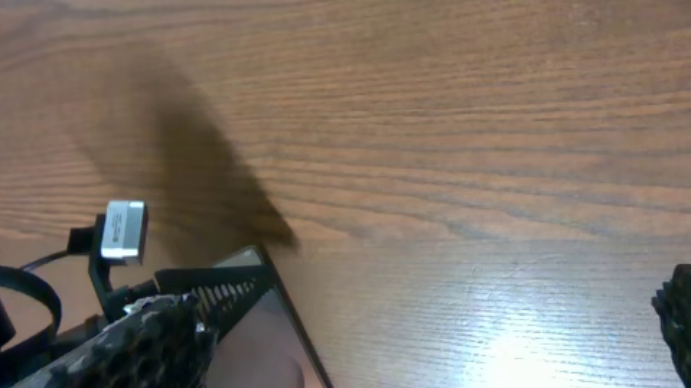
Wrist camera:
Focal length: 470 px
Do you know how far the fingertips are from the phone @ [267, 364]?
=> I'd put it at 0.343m.
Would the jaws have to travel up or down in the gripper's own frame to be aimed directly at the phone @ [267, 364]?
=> You'd move down.
